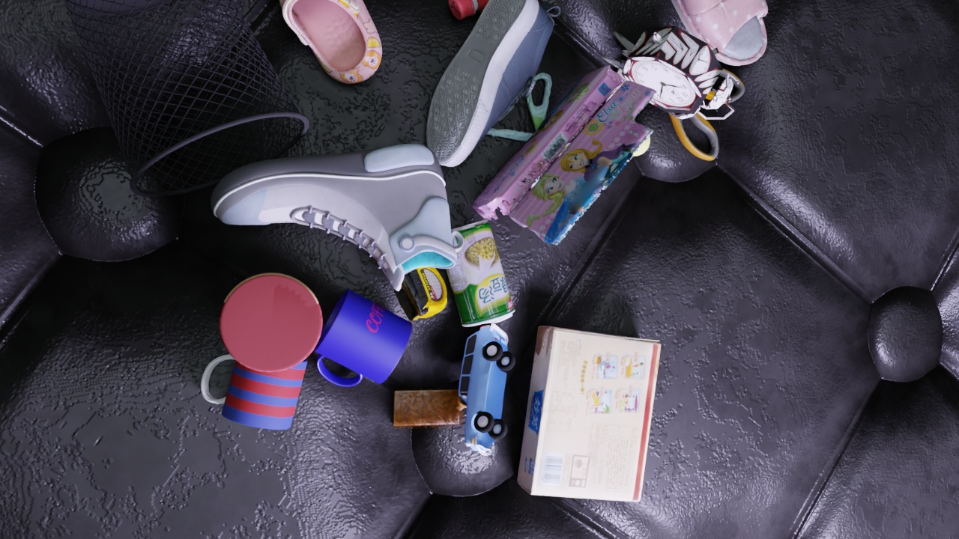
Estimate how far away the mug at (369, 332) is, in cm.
79.2
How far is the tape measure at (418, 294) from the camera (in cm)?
81.7
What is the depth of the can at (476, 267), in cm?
83.1
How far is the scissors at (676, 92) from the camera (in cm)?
93.3
